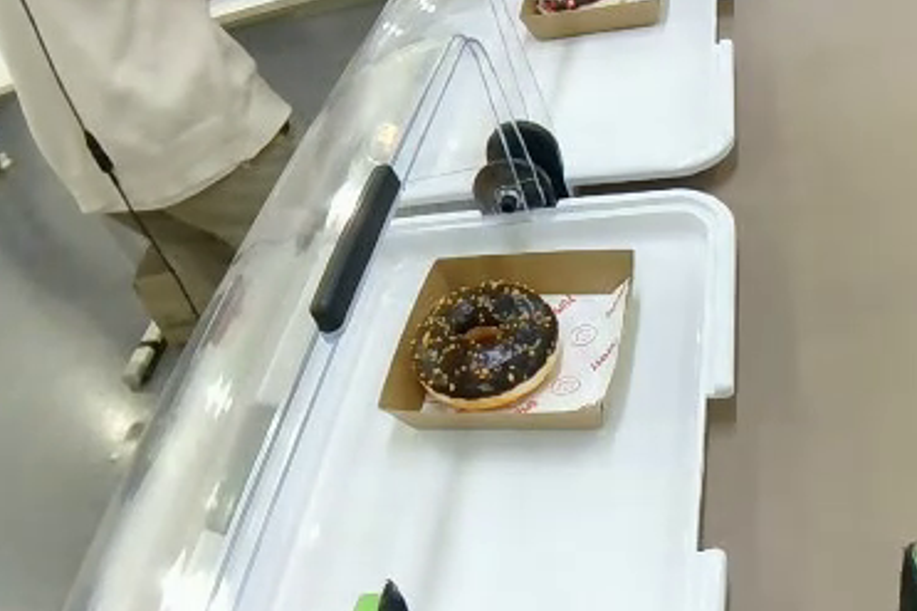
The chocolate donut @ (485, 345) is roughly 9.0 cm across.
